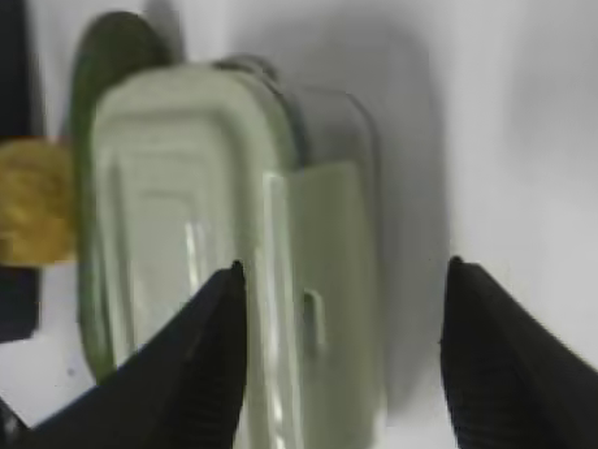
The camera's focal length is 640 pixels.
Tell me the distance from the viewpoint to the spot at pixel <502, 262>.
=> 181 millimeters
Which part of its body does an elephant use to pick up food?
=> An elephant picks up food with its trunk.
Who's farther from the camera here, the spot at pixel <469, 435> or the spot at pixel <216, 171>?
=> the spot at pixel <216, 171>
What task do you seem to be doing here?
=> You seem to be reaching down to pick up something near the pale green plastic object.
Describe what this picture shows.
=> A blurry close view shows two dark gripper fingers above a pale surface, with a light green plastic object beneath them and a yellowish-orange item and dark shapes at the left edge.
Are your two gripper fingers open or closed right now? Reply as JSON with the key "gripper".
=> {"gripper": "open"}
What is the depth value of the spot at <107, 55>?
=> 262 millimeters
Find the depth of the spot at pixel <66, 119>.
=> 369 millimeters
